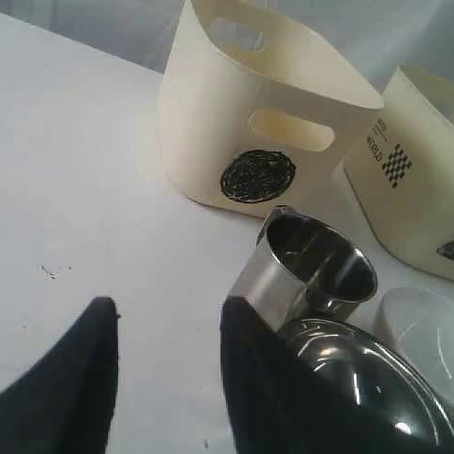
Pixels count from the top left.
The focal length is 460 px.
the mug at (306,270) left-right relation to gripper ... right
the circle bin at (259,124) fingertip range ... 31.9 cm
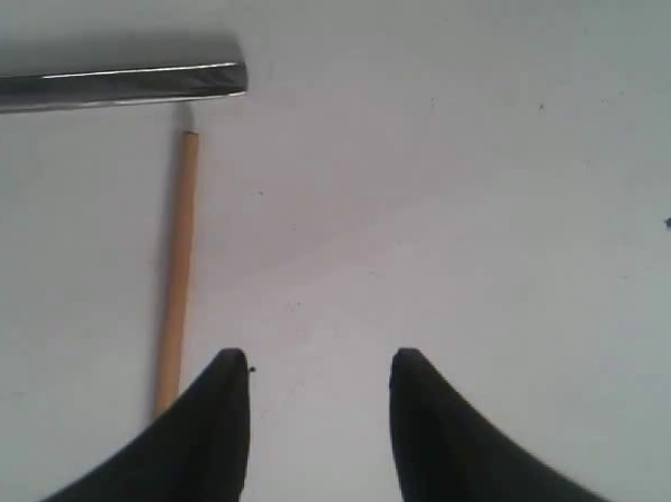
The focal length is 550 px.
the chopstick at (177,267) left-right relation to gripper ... left
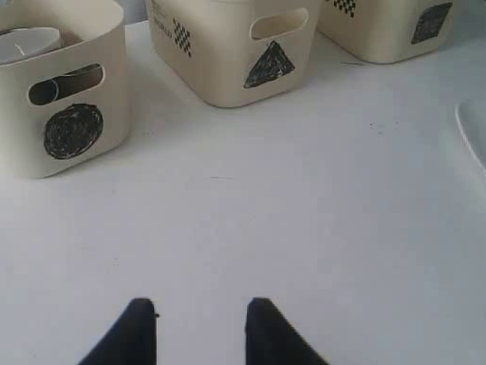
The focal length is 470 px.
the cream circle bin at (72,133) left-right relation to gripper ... left
